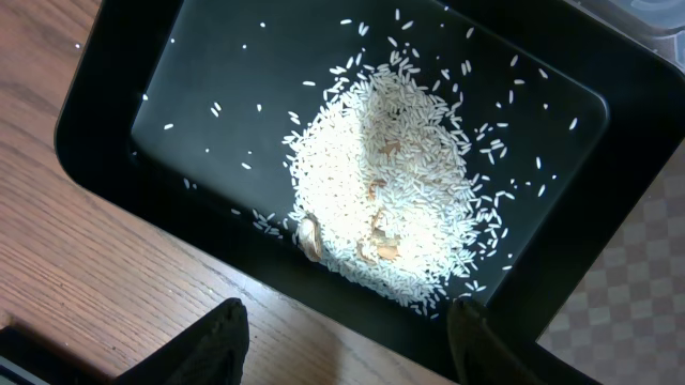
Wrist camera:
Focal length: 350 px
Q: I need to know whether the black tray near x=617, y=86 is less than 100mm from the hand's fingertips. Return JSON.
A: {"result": false}
